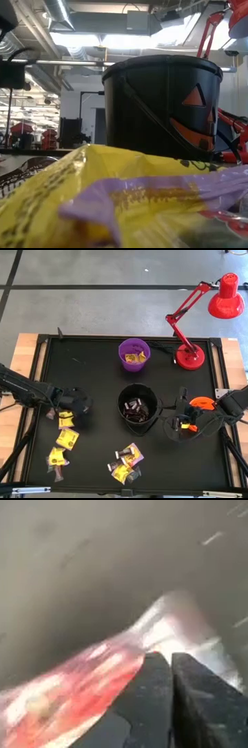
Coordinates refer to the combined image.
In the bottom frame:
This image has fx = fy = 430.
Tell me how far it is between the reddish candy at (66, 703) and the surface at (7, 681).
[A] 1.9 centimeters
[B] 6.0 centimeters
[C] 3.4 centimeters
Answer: [A] 1.9 centimeters
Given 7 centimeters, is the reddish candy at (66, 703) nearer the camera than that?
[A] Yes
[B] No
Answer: [B] No
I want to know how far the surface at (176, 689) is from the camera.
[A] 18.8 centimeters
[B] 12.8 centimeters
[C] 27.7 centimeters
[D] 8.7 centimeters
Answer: [D] 8.7 centimeters
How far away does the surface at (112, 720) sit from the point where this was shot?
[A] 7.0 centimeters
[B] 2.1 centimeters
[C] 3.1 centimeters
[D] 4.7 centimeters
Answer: [A] 7.0 centimeters
